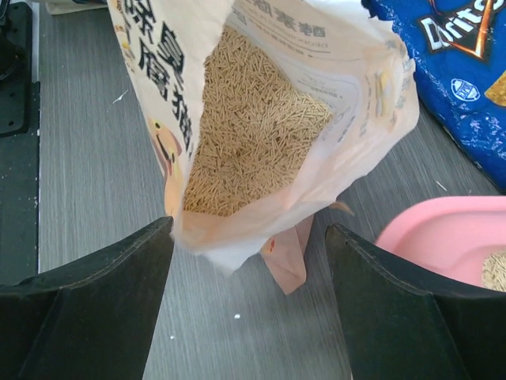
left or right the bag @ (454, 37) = right
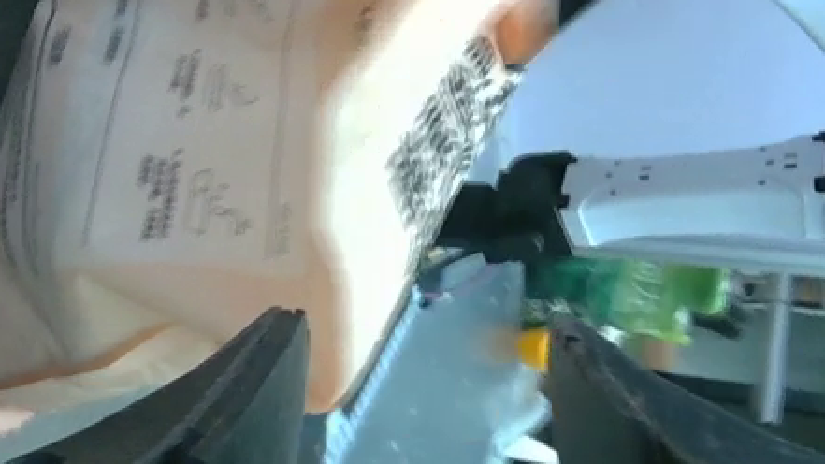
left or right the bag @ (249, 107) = left
